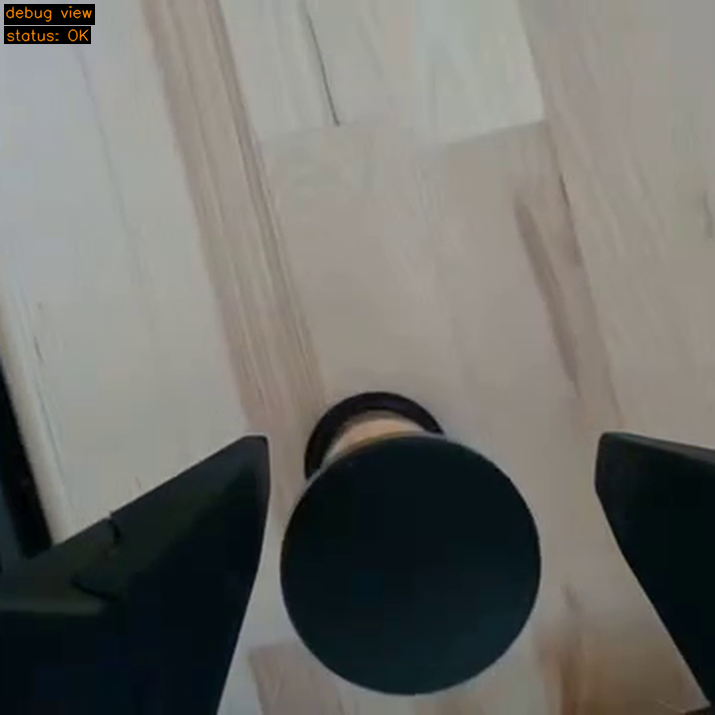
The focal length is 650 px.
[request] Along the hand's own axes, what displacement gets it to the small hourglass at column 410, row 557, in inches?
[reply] Left by 0.2 in, then down by 0.6 in, then back by 0.2 in
